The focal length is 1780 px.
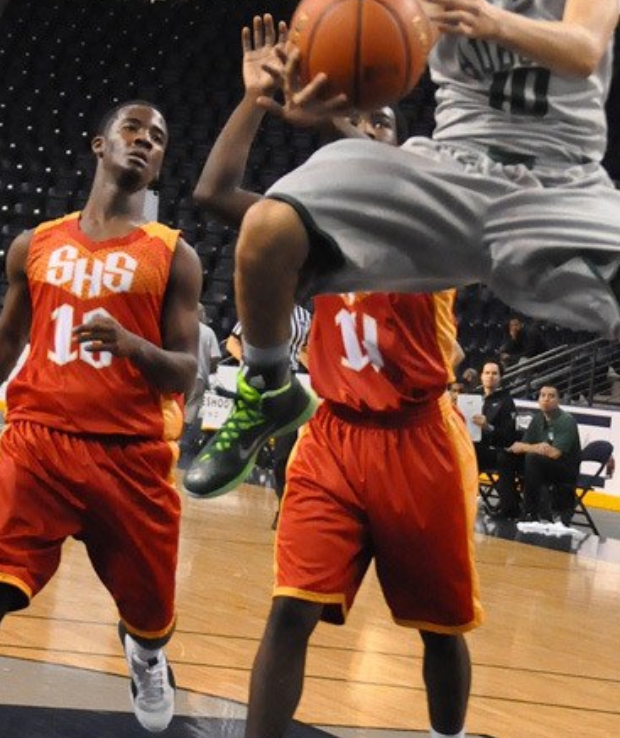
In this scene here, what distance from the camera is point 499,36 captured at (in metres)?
3.09

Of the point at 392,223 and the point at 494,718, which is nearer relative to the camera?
the point at 392,223

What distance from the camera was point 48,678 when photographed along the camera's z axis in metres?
5.87

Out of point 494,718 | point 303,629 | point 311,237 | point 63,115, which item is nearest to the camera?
point 311,237

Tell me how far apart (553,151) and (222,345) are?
49.2ft

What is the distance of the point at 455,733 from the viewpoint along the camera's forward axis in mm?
4226

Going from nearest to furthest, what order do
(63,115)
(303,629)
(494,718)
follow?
1. (303,629)
2. (494,718)
3. (63,115)

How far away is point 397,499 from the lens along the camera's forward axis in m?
4.04

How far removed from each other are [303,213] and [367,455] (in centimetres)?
105

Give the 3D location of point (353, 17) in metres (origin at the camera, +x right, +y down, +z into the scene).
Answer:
(0.08, -0.62, 3.12)

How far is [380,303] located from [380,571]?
24.6 inches

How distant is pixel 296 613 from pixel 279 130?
18874mm

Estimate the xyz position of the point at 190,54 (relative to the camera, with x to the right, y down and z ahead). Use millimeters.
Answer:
(-1582, -4146, 23460)

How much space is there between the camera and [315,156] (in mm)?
3352

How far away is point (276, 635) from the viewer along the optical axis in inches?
155

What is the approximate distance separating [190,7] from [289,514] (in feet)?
70.4

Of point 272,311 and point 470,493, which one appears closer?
point 272,311

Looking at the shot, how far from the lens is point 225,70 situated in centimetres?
2331

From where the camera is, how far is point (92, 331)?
4.26 metres

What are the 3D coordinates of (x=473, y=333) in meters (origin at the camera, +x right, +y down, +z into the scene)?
(1.70, -0.37, 18.45)

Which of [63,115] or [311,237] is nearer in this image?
[311,237]

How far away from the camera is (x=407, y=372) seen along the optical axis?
414cm

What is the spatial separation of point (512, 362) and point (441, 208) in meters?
14.4
